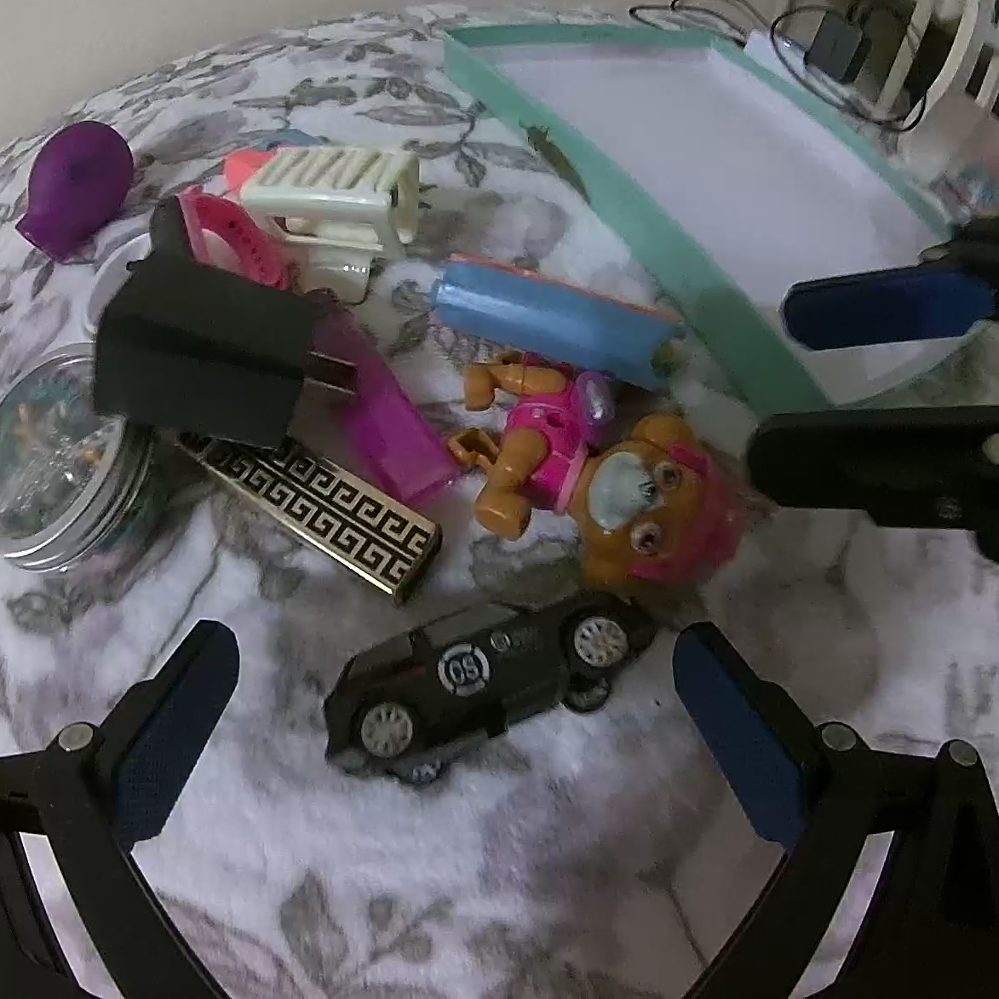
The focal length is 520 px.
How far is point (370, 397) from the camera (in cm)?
14.3
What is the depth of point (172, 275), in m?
0.109
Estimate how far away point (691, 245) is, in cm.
14.2
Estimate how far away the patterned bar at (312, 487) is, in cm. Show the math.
Physical size: about 1.9 cm
Endpoints: (287, 527), (330, 461)
Apparent size = sqrt((330 - 287)^2 + (527 - 461)^2) = 79 px
Depth = focal length * physical size / apparent size = 520 * 1.9 / 79 = 12.5 cm
